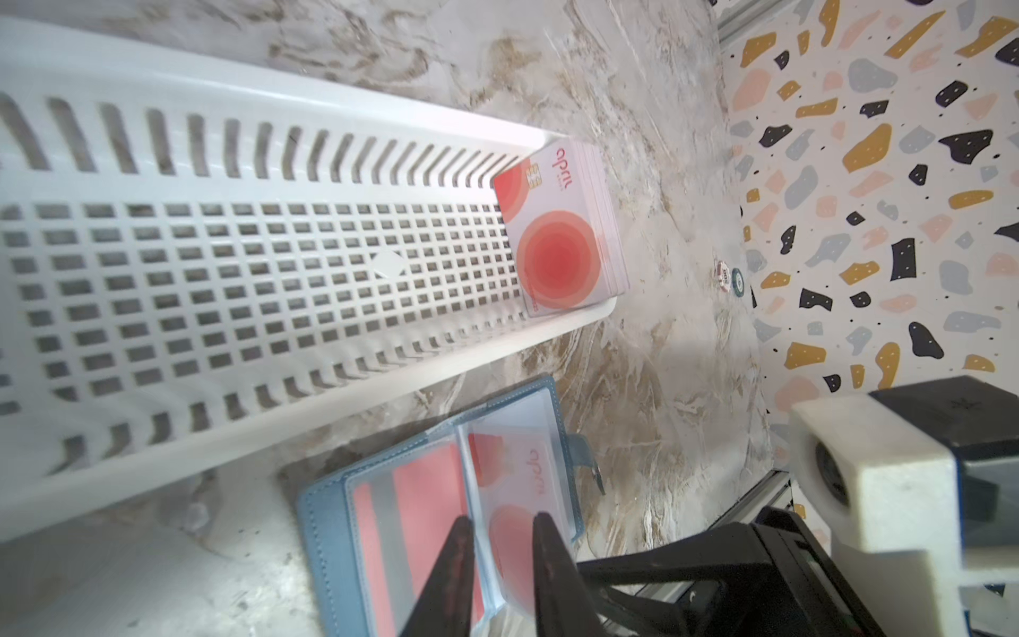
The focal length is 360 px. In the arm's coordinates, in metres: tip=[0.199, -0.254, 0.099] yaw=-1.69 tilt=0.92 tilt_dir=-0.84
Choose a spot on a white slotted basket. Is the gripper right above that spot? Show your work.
White slotted basket: pixel (217, 195)
Going straight down, the gripper lands at: (377, 489)
Error right in the picture ≈ -0.064 m
Error up in the picture ≈ 0.106 m
Picture right, in the arm's axes = (cos(yaw), sin(yaw)) = (cos(-1.69), sin(-1.69)) = (-0.119, -0.993)
Picture up, in the arm's axes = (-sin(yaw), cos(yaw)) = (0.993, -0.119)
Move = error right × picture right + error up × picture up = -0.064 × (-0.119, -0.993) + 0.106 × (0.993, -0.119) = (0.113, 0.051) m
Goal = tip + move = (0.199, -0.254) + (0.113, 0.051) = (0.312, -0.203) m
Length of the move = √(0.113² + 0.051²) = 0.124 m
Lined up (within 0.02 m)? 0.124 ≥ 0.02, so no
